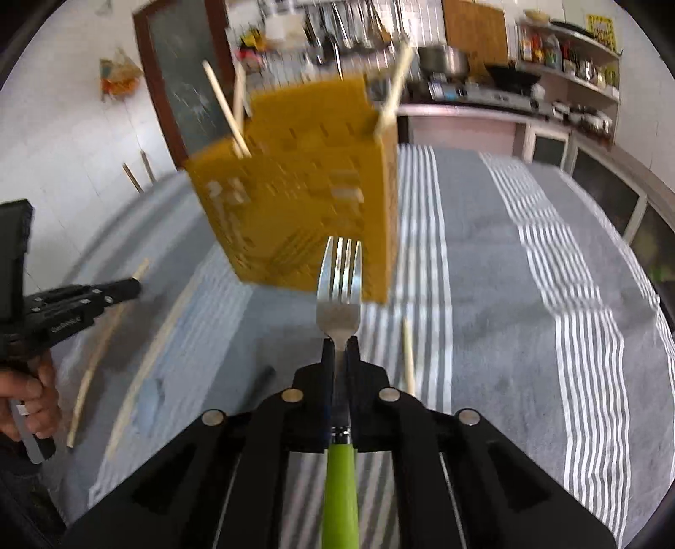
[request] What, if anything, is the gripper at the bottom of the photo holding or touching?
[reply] The gripper is holding a fork with a green handle.
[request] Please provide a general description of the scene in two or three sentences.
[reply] The photo shows a kitchen in which a table is covered with a striped cloth, and a yellow box stands on it among several thin wooden sticks. A fork is in the foreground near the black gripper, and part of a person's hand holding a black device is visible at the left. In the background, there are hanging utensils, a counter with cookware, and shelves holding bottles and jars.
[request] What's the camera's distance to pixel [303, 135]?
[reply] 0.197 m.
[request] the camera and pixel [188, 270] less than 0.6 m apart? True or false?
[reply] True.
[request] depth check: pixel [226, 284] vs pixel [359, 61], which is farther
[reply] Pixel [359, 61].
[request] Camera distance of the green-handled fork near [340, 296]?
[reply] 0.130 m.
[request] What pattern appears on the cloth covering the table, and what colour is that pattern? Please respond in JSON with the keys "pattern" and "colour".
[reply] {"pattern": "stripes", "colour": "white"}
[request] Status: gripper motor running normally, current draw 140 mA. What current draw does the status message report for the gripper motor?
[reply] 140 mA
